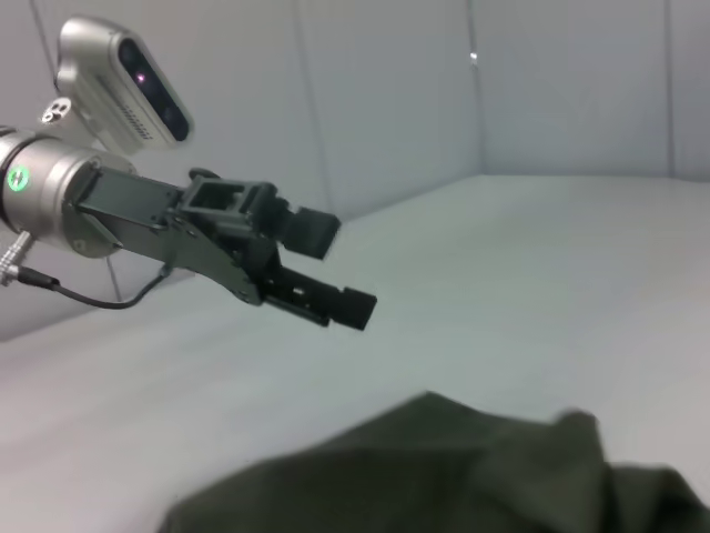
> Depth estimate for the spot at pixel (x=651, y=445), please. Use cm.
43.3 cm
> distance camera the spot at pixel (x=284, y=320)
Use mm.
766 mm
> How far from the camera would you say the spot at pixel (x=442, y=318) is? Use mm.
693 mm
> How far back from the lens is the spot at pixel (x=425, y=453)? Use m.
0.454 m
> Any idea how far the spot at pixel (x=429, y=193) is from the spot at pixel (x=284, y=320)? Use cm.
60.4 cm
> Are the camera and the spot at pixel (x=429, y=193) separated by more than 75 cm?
Yes
